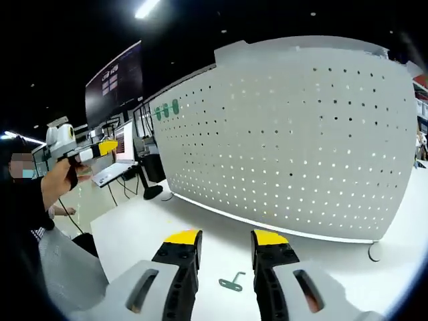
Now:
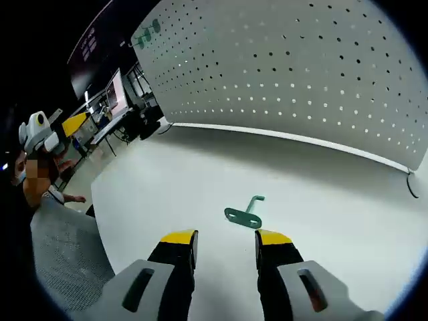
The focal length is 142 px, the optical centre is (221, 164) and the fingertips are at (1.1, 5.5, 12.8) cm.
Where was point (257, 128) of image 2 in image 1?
[244, 216]
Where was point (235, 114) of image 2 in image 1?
[229, 200]
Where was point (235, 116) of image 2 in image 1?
[229, 202]
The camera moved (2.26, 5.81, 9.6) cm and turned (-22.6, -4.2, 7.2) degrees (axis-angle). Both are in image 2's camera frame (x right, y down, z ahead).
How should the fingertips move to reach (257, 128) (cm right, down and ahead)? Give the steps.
Match in image 1: (244, 216)
Lens distortion: too large to triangulate
Estimated depth ≈ 26.7 cm
Right of the camera ≈ 6.9 cm
Down from the camera ≈ -7.1 cm
Offset = (right, down, depth) - fingertips = (6.9, -7.1, 26.7) - (1.1, 5.5, 12.8) = (5.8, -12.6, 13.9) cm
Between the fingers? no
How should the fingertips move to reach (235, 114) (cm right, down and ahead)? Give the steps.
Match in image 1: (229, 200)
Lens distortion: too large to triangulate
Estimated depth ≈ 27.5 cm
Right of the camera ≈ 2.8 cm
Down from the camera ≈ -10.1 cm
Offset = (right, down, depth) - fingertips = (2.8, -10.1, 27.5) - (1.1, 5.5, 12.8) = (1.7, -15.6, 14.7) cm
Between the fingers? no
